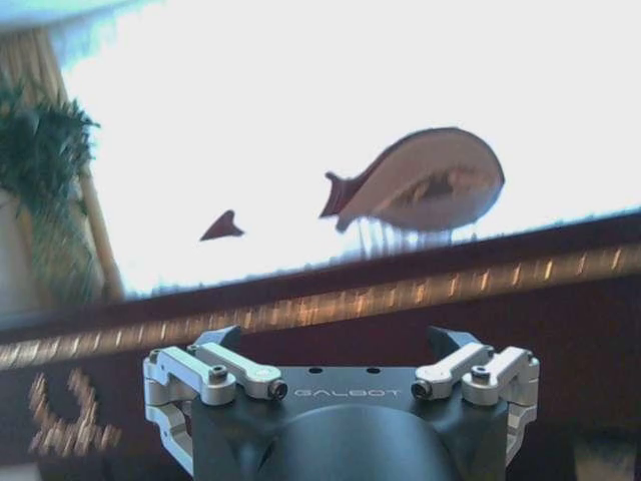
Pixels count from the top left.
Would the point at (247, 145) be farther from the viewpoint than the point at (77, 170)?
Yes.
Determine the distance from the point at (435, 92) to the point at (247, 145). Answer in m. A rough figure will do.
1.2
How far are the point at (256, 156) and the point at (570, 163) from each other? Answer in m. A rough figure will do.
1.9
Camera distance of the point at (570, 163)? Answer in m. A rough figure will do.
2.3
